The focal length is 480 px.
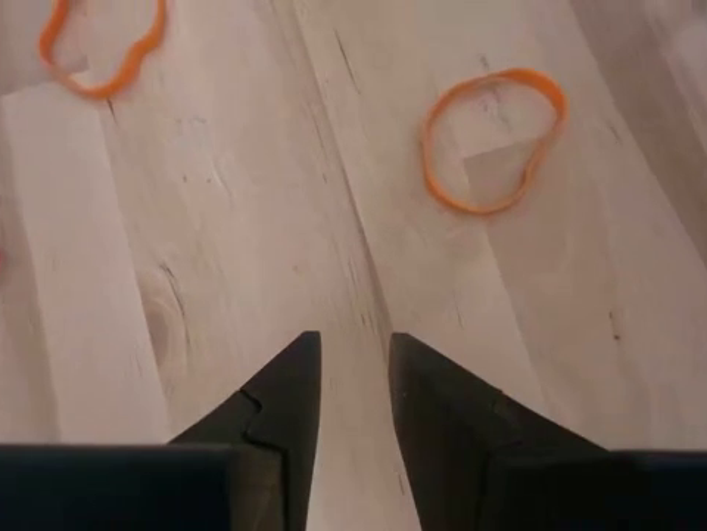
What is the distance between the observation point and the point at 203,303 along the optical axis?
184 millimetres

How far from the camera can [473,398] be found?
0.245 ft

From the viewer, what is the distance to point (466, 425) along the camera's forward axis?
0.218ft

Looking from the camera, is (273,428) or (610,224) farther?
(610,224)

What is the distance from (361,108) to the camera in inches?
7.73

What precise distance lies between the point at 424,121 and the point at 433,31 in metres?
0.04

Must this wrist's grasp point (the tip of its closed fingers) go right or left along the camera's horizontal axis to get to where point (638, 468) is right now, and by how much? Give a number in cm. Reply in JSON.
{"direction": "right", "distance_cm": 1.9}

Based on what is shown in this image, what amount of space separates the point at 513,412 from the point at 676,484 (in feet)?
0.11

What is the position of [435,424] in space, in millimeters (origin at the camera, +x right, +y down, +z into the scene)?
(13, 26, 78)

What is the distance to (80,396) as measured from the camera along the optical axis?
0.581ft

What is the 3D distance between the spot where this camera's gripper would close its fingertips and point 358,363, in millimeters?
75

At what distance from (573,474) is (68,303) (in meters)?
0.19

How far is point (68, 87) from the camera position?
19.4cm

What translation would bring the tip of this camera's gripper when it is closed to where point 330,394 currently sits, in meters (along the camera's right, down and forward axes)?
(-0.011, 0.030, 0.071)

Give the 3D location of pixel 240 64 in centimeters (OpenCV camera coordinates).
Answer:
(-4.8, -8.5, 19.8)

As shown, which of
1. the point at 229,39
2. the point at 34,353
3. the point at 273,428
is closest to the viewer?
the point at 273,428

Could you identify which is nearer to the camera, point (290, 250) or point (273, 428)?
point (273, 428)

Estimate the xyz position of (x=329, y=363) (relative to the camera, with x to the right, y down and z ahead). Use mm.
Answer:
(-10, 37, 182)

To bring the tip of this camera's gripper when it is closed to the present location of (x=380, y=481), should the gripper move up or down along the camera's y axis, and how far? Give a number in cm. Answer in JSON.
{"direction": "down", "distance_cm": 6.1}

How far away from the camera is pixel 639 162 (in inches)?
7.74

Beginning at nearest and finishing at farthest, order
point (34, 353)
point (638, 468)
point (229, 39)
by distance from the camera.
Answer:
point (638, 468), point (34, 353), point (229, 39)

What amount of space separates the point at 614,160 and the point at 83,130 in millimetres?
218

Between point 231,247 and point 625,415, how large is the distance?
0.16m

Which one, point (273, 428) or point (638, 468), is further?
point (273, 428)

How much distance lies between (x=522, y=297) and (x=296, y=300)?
0.284ft

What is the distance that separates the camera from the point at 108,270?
0.604 feet

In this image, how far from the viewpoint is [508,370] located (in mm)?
183
